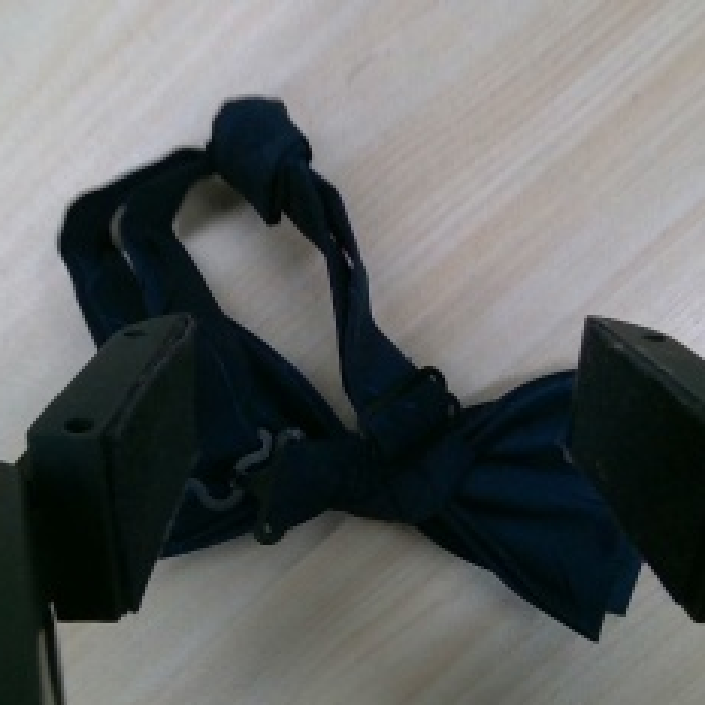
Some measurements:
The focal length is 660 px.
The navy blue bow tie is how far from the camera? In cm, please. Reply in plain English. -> 13.6cm, roughly.
